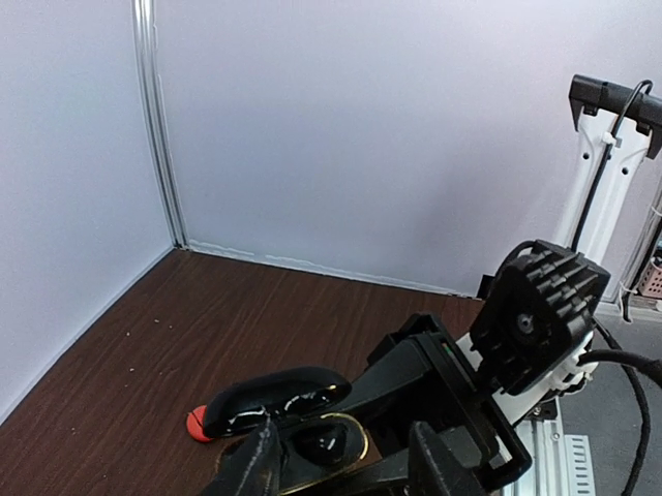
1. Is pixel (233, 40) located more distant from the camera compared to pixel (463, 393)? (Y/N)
Y.
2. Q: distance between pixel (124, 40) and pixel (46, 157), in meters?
0.293 m.
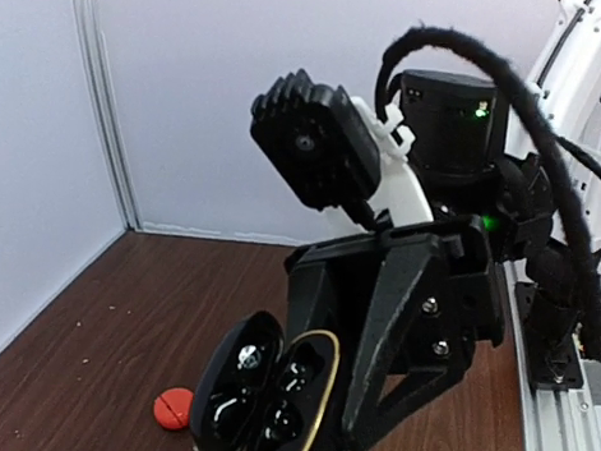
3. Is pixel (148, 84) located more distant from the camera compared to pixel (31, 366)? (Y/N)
Y.
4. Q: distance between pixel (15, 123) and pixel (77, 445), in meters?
0.496 m.
